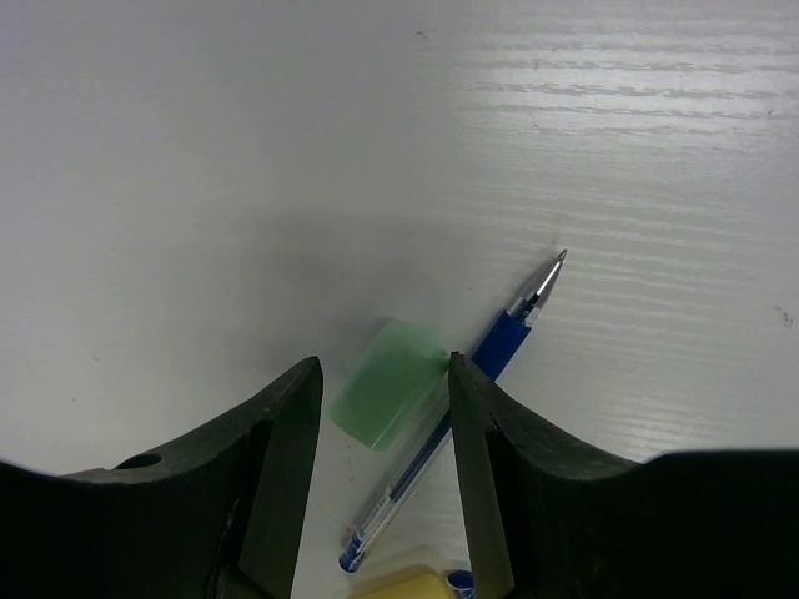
left/right shift for the blue pen at (512, 327) ... right by 4.0 centimeters
fingers to the blue pen at (512, 327) forward along the tool axis ... 1.2 centimeters
